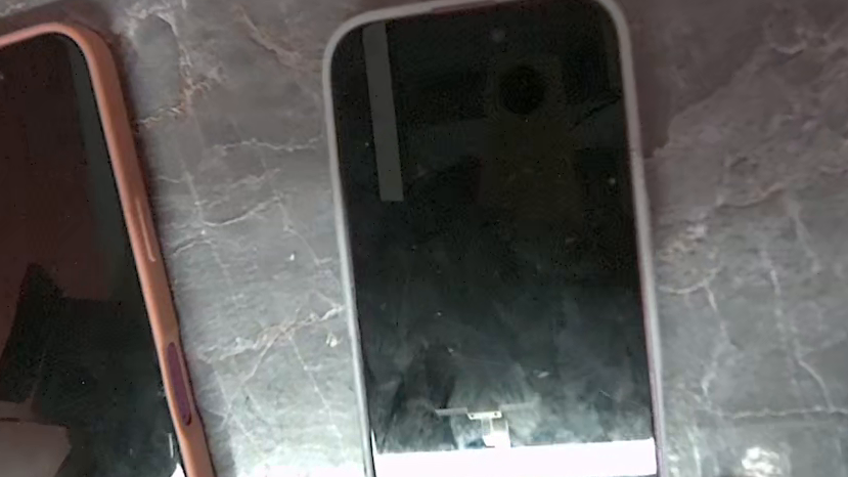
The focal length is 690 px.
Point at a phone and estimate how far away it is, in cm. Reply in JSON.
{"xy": [478, 92], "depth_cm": 17.2}
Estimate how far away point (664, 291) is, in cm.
17.1
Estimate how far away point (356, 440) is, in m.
0.189
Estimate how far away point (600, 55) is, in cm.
16.6
